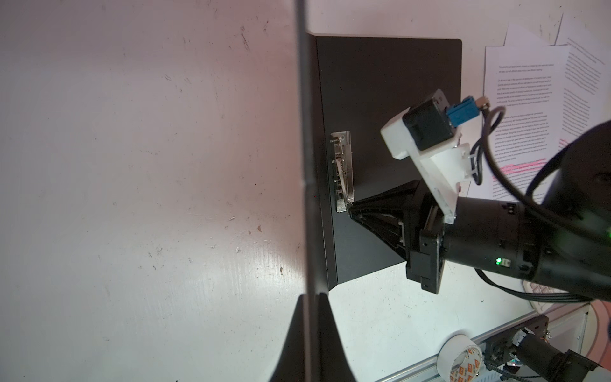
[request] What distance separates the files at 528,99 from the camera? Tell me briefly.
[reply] Roughly 0.382 m from the viewpoint.
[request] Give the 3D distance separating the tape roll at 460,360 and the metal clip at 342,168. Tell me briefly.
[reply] Close to 0.434 m.
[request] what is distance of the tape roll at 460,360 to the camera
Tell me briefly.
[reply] Around 0.410 m.
